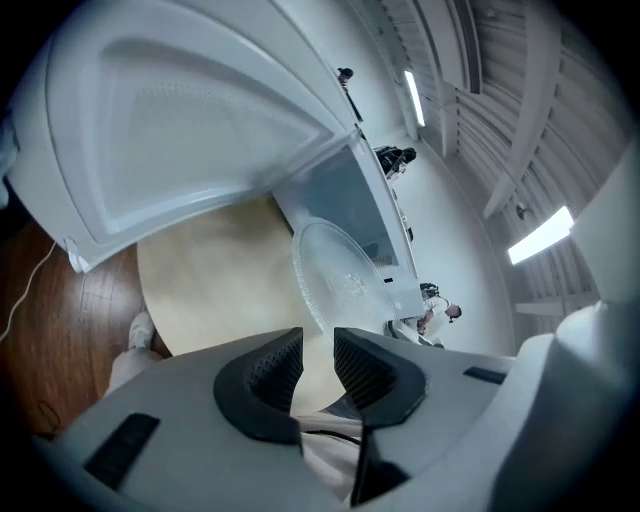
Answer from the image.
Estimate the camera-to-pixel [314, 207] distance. 0.456 m.
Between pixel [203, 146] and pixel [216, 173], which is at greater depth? Pixel [216, 173].
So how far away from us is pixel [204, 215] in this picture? 0.214 m.
